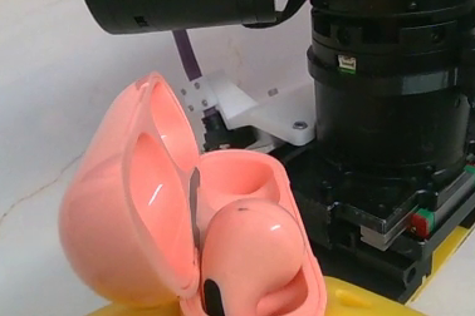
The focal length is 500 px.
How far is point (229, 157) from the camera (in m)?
0.107
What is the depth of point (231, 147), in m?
0.237
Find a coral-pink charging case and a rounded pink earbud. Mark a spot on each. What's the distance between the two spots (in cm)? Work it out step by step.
Coral-pink charging case: pixel (126, 212), depth ≈ 5.9 cm
Rounded pink earbud: pixel (254, 247), depth ≈ 6.8 cm
Gap in the image plane ≈ 1.7 cm
Depth gap = 6.8 - 5.9 = 0.9 cm
Distance = √(gap in the image plane² + depth gap²) = √(1.7² + 0.9²) = 1.9 cm
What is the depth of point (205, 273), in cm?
7.1
